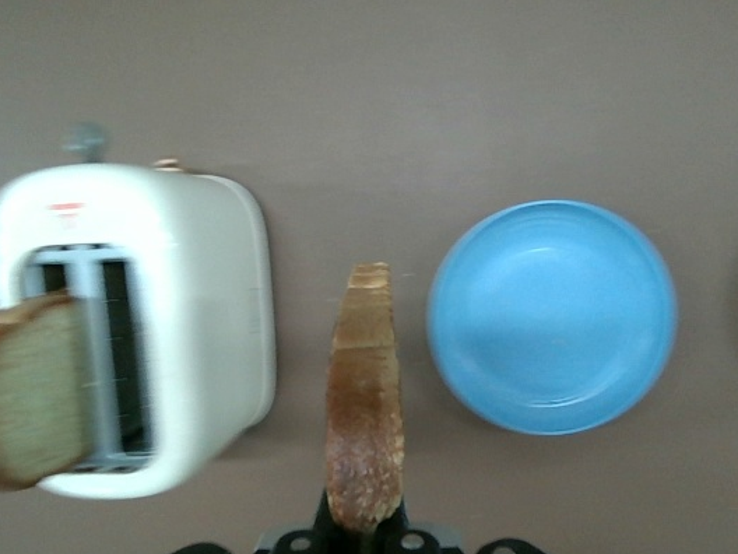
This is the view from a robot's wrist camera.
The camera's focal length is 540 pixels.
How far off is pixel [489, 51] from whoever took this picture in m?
0.450
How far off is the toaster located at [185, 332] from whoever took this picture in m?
0.350
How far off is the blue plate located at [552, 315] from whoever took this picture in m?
0.456
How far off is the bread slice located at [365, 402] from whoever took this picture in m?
0.134
